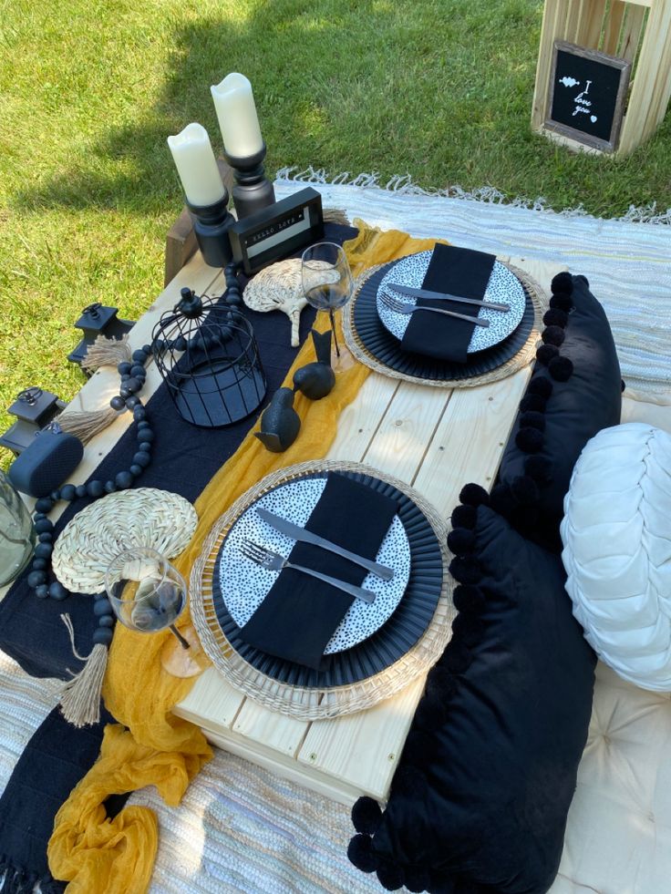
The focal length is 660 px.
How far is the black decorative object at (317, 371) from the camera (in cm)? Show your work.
Edge pixels: (330, 331), (304, 395)
Actual size ≈ 15.8 cm
Size in the image = √((330 − 304)² + (395 − 331)²) = 69 px
Depth = focal length × actual size ÷ size in the image = 660 × 15.8 ÷ 69 = 151.1 cm
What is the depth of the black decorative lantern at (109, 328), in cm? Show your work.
Edge pixels: (70, 362), (131, 321)
Actual size ≈ 22.5 cm
Size in the image = √((131 − 70)² + (362 − 321)²) = 73 px
Depth = focal length × actual size ÷ size in the image = 660 × 22.5 ÷ 73 = 203.4 cm
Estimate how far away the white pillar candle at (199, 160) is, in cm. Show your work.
Edge pixels: (185, 126), (212, 205)
Actual size ≈ 21.5 cm
Size in the image = √((212 − 185)² + (205 − 126)²) = 83 px
Depth = focal length × actual size ÷ size in the image = 660 × 21.5 ÷ 83 = 171.0 cm
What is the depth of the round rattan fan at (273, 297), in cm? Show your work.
Edge pixels: (292, 258), (292, 347)
Actual size ≈ 24.1 cm
Size in the image = 347 − 258 = 89 px
Depth = focal length × actual size ÷ size in the image = 660 × 24.1 ÷ 89 = 178.7 cm
